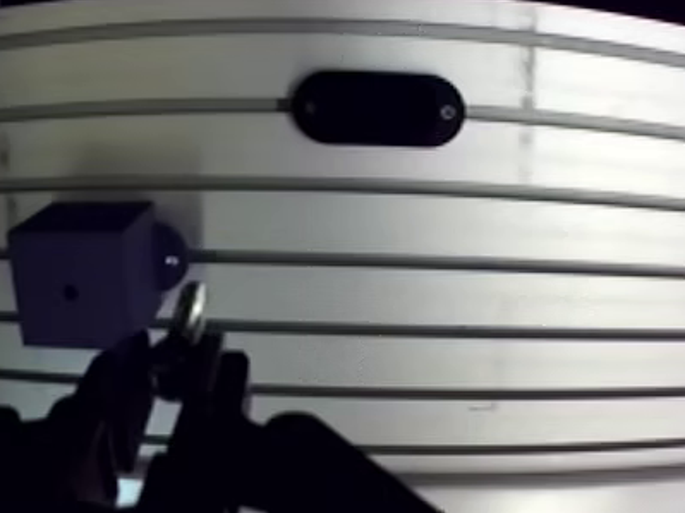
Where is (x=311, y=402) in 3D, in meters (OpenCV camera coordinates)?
(-0.022, 0.105, 0.466)

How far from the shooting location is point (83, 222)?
371mm

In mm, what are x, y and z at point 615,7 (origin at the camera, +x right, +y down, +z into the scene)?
(178, -162, 379)

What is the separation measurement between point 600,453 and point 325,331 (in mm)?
249

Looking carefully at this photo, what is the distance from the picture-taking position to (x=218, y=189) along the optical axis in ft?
1.37

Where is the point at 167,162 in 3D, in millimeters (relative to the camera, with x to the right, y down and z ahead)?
(-111, -61, 408)

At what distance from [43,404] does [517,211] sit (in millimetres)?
378

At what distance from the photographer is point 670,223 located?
0.42 m

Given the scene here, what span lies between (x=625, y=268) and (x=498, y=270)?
0.10 m

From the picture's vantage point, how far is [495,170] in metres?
0.41

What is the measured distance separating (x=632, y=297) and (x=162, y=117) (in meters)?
0.34

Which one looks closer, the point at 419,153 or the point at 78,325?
the point at 78,325

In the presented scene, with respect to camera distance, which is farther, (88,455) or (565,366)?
(565,366)

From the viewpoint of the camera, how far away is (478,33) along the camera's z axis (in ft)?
1.28

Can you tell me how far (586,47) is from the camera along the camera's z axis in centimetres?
39.1

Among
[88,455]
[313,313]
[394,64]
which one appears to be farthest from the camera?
[313,313]

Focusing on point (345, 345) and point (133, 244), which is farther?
point (345, 345)

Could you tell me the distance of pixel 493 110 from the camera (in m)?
0.40

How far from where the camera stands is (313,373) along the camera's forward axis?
0.46 m

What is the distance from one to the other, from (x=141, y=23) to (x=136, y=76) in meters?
0.03

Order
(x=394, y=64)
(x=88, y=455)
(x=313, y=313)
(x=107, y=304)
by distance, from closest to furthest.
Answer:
(x=88, y=455)
(x=107, y=304)
(x=394, y=64)
(x=313, y=313)

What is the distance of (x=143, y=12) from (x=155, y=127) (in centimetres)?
7.5

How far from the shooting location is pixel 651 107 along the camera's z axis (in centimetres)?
39.8
